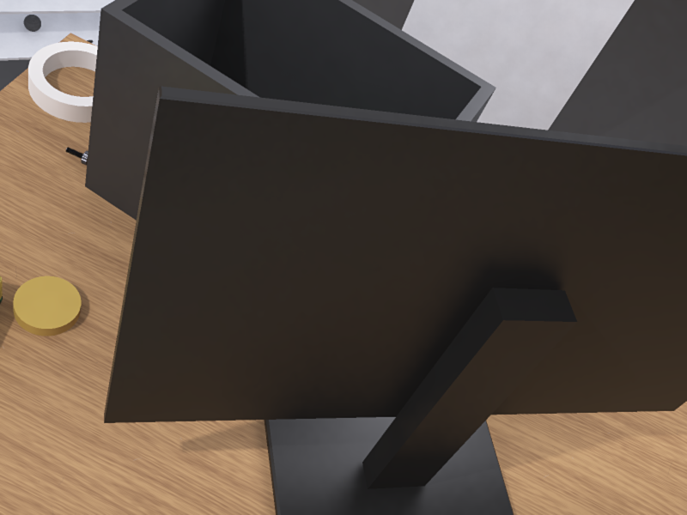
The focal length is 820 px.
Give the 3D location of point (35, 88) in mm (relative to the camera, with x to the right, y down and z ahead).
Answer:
(-327, -179, 874)

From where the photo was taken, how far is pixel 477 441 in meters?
0.780

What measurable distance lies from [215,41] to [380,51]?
0.201m

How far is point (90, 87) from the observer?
0.927m

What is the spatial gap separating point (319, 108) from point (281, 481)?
408mm

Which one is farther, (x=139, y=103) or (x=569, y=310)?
(x=139, y=103)

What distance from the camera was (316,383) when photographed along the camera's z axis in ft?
1.963

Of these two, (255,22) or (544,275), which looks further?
(255,22)

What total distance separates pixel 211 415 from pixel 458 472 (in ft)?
0.853

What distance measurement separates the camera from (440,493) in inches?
28.92

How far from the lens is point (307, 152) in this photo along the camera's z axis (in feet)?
1.319

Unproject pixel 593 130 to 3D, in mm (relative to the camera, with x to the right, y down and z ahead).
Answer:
(746, -380, 2448)

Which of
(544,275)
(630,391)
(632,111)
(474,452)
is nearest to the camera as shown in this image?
(544,275)

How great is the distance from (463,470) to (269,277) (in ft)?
1.196

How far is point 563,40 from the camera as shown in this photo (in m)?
1.810

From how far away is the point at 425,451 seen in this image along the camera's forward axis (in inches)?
26.36

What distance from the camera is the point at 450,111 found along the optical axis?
2.630ft

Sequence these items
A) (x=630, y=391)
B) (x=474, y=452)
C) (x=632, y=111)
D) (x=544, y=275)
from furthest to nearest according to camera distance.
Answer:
(x=632, y=111) > (x=474, y=452) > (x=630, y=391) > (x=544, y=275)

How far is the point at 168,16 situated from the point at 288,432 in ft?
1.300

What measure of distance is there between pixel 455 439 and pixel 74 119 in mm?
532

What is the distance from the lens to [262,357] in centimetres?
55.5

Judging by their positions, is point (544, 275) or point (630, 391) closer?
point (544, 275)

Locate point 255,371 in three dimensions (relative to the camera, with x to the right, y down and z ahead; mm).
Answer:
(-61, 79, 569)
